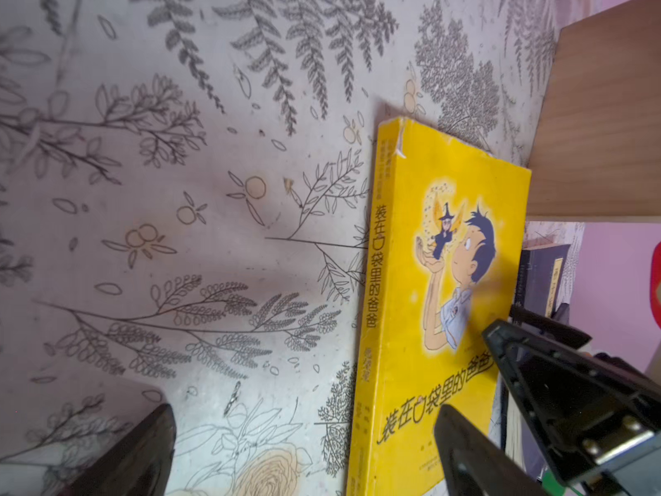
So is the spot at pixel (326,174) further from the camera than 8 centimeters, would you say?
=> yes
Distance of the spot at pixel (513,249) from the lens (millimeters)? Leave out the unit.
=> 229
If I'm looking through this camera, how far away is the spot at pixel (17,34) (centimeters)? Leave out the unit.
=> 6.2
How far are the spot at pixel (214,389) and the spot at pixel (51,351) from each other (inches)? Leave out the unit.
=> 2.0
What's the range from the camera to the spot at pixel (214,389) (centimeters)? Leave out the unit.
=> 10.0
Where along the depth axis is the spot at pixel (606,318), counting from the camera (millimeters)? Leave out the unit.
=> 541
